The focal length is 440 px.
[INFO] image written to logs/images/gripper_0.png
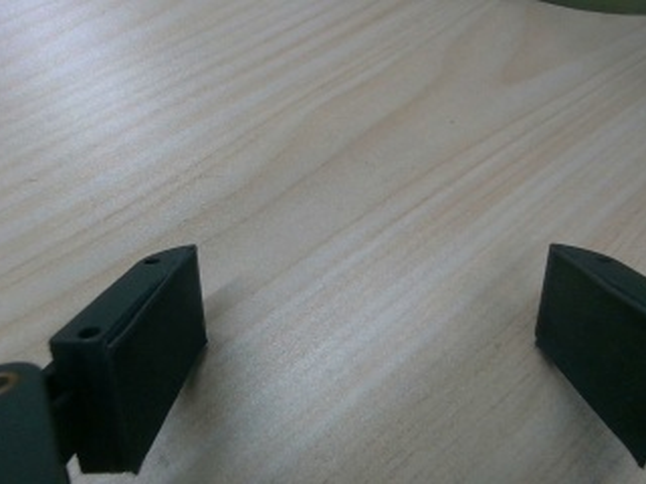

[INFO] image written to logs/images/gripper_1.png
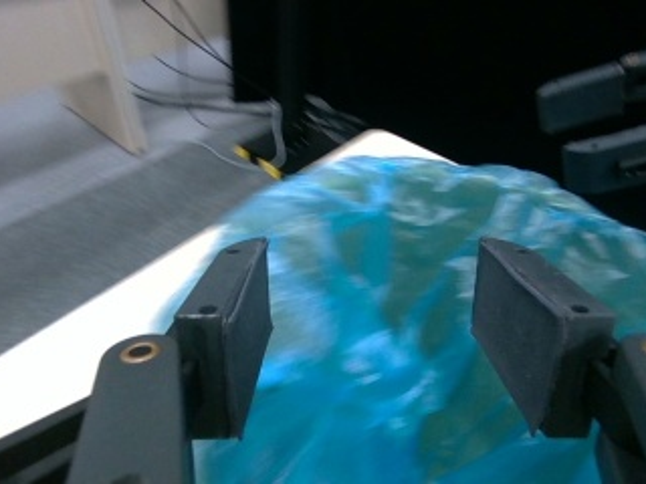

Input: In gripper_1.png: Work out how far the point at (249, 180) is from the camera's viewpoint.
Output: Approximately 160.3 cm
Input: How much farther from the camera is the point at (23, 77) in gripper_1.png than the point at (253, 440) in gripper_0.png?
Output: 120.7 cm
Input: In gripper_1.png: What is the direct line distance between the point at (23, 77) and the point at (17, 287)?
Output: Approximately 61.1 cm
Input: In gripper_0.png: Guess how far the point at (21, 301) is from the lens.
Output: Approximately 10.9 cm
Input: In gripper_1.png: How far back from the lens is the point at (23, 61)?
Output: Approximately 127.7 cm
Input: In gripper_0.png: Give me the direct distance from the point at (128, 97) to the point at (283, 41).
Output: Approximately 5.5 cm
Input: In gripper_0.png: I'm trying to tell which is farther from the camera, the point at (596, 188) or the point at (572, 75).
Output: The point at (572, 75)
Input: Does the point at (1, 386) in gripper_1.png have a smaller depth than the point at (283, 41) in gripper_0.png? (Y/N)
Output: N
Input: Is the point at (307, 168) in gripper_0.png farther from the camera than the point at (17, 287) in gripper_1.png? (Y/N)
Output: N
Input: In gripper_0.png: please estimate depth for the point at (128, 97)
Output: Approximately 14.1 cm
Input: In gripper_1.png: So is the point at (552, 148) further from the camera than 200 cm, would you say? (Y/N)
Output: N
